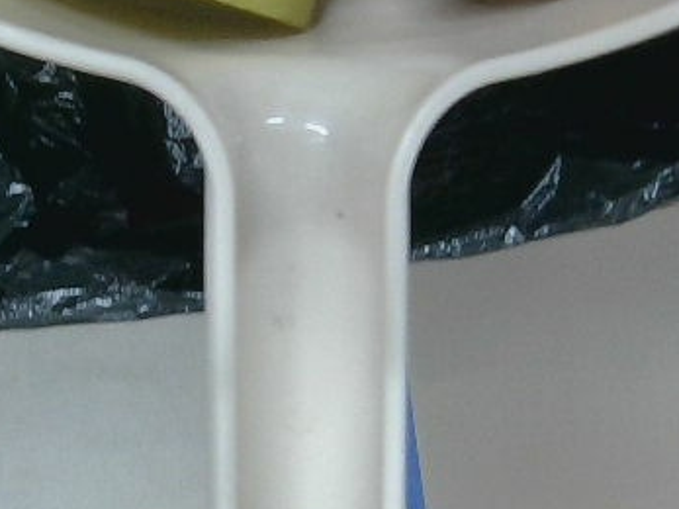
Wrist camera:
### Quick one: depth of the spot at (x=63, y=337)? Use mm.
around 408 mm

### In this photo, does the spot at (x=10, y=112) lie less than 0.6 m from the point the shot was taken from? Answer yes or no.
yes

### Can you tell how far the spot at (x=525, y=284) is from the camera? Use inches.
around 17.7 in

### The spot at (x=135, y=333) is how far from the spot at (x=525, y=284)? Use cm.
around 18.7 cm

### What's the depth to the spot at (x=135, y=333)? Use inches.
around 16.4 in

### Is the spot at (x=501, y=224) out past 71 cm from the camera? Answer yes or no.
no

